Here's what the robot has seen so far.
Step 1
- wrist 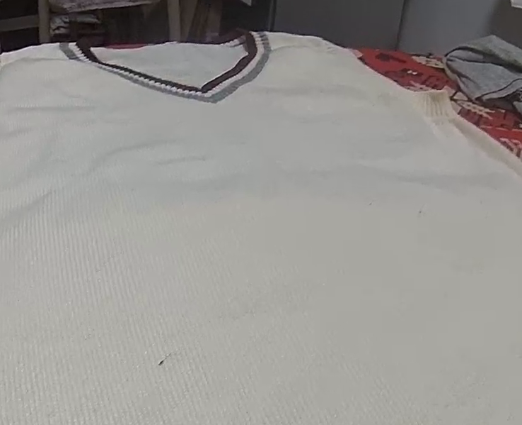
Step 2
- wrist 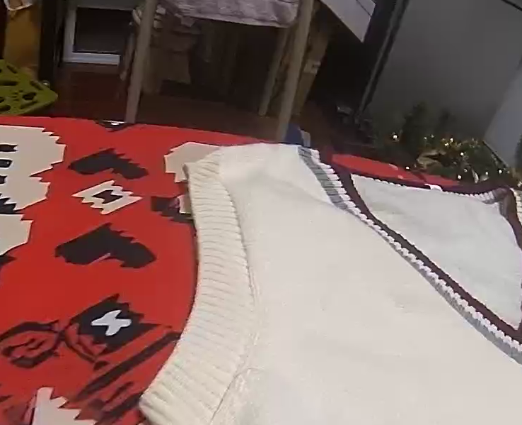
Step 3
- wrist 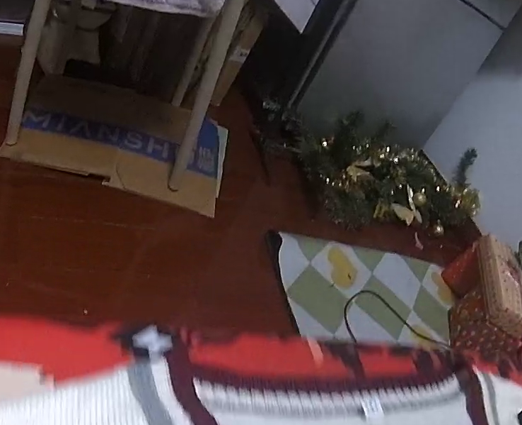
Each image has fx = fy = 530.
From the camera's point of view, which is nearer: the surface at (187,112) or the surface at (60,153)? The surface at (60,153)
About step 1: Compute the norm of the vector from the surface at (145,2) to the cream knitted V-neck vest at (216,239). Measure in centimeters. 110.9 cm
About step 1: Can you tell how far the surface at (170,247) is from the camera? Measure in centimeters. 23.8 cm
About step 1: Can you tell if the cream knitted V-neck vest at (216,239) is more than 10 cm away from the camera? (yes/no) Yes
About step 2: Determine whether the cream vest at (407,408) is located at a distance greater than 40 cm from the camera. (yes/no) No
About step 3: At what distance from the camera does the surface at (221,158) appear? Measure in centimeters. 128.9 cm
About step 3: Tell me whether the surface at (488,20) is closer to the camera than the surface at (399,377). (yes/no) No
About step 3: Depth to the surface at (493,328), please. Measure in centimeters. 109.9 cm
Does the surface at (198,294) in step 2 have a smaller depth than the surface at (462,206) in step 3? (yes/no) Yes
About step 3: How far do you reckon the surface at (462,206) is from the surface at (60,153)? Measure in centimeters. 117.2 cm
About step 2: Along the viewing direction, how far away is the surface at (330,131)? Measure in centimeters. 166.1 cm
